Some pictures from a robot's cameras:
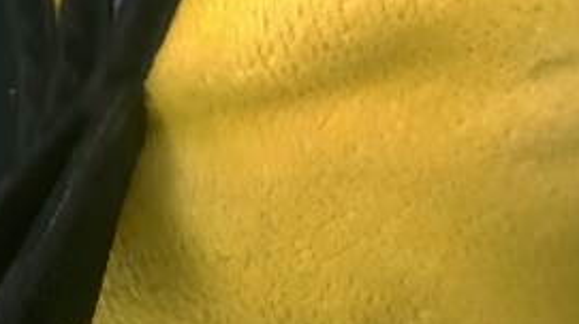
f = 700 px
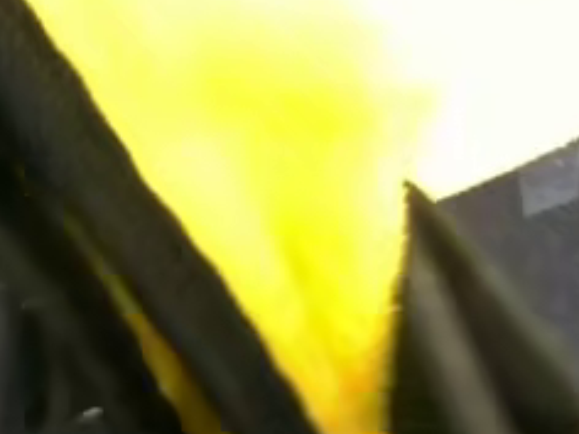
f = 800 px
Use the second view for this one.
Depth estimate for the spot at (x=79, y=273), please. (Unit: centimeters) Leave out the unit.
9.6
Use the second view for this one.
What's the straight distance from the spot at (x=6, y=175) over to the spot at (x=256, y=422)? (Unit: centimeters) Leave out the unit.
4.2
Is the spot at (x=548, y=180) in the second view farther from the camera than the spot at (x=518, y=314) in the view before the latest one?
Yes
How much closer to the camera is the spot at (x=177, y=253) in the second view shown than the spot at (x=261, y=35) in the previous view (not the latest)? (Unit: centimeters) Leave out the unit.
2.8
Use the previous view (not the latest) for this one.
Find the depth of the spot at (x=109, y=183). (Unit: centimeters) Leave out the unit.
10.7
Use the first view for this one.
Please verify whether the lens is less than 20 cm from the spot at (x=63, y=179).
Yes
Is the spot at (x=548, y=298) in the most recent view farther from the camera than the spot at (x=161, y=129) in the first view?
Yes
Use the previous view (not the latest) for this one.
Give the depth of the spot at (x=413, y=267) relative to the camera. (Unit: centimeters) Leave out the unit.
11.9
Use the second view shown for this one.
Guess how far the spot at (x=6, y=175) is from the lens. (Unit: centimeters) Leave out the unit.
9.4
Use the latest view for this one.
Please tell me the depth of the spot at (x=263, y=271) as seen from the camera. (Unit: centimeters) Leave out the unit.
9.8
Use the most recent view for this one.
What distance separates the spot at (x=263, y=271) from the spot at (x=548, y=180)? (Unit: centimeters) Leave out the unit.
10.2
